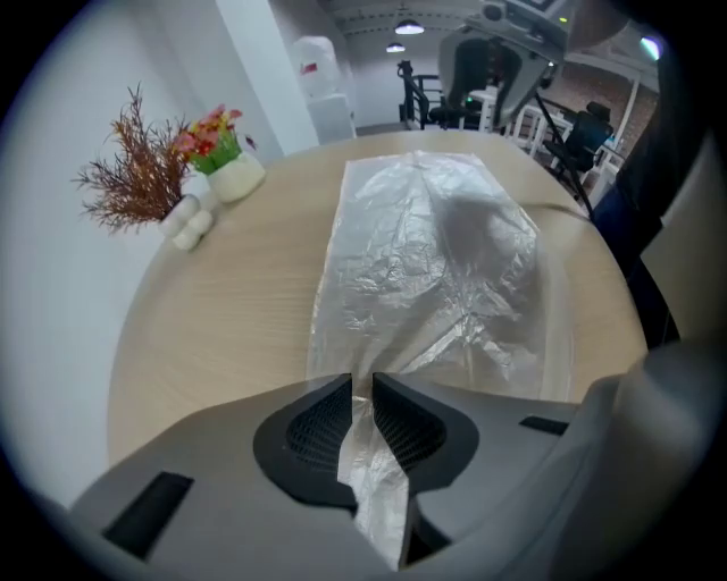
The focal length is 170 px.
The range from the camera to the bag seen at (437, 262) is 13.6 centimetres.
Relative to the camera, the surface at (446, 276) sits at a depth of 12.8 centimetres.
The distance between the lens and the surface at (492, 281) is 11.8 centimetres.
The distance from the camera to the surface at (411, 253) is 14.5 centimetres.
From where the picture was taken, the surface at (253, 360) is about 12.5 centimetres away.
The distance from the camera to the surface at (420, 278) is 13.2 centimetres.
